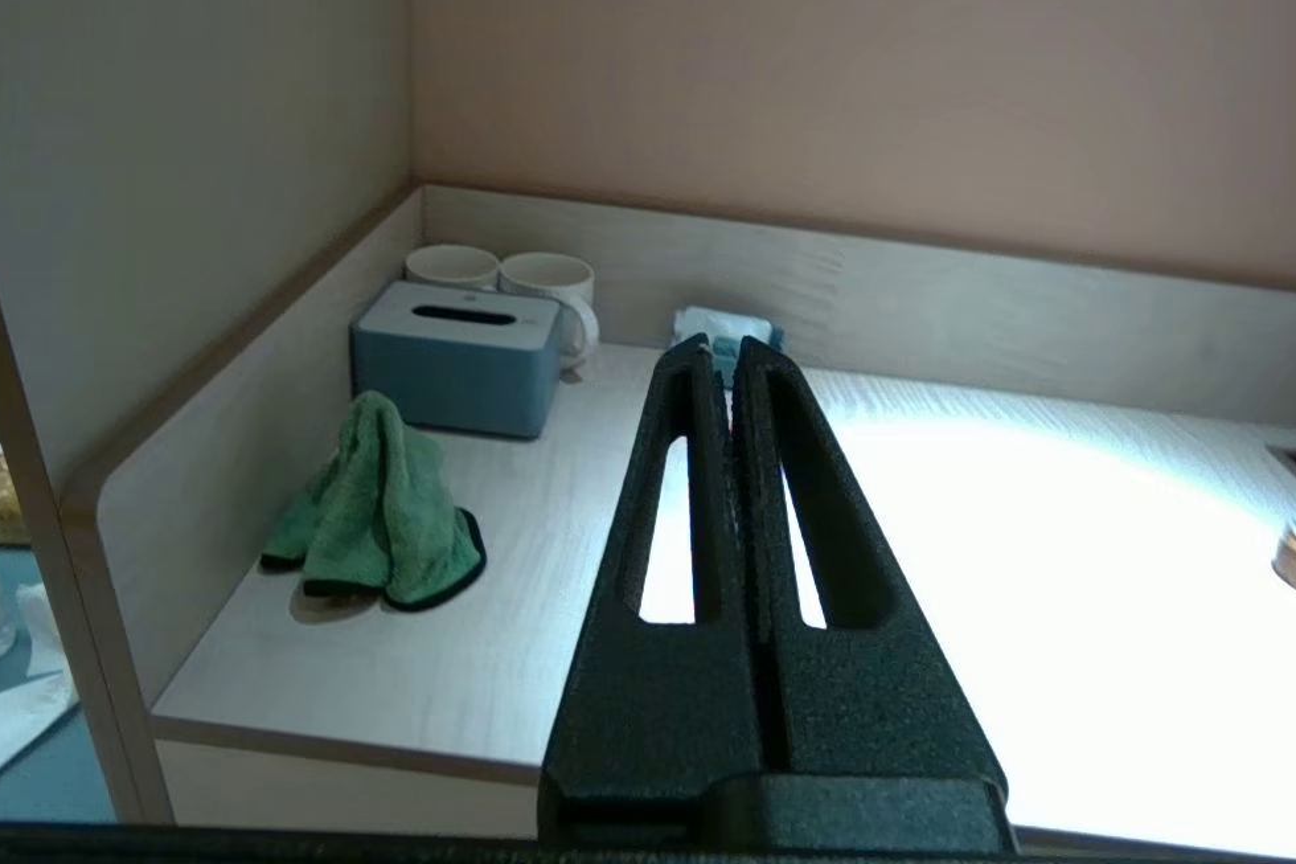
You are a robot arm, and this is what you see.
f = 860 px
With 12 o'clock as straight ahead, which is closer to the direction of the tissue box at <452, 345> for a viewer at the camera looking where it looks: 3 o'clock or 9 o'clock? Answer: 9 o'clock
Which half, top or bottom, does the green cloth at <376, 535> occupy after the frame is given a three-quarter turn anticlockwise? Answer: top
